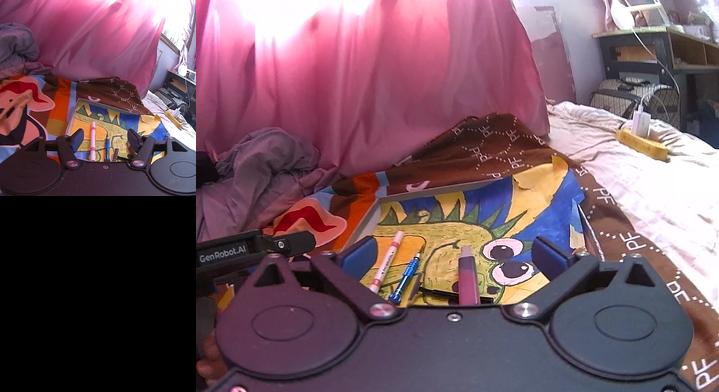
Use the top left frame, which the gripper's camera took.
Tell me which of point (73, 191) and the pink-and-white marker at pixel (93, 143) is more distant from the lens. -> The pink-and-white marker at pixel (93, 143)
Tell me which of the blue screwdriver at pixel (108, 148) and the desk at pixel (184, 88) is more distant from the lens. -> The desk
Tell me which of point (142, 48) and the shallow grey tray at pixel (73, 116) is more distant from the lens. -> Point (142, 48)
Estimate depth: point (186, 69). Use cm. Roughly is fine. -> ~89cm
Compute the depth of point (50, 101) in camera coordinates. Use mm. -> ~402mm
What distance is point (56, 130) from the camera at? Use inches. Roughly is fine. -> ~12in
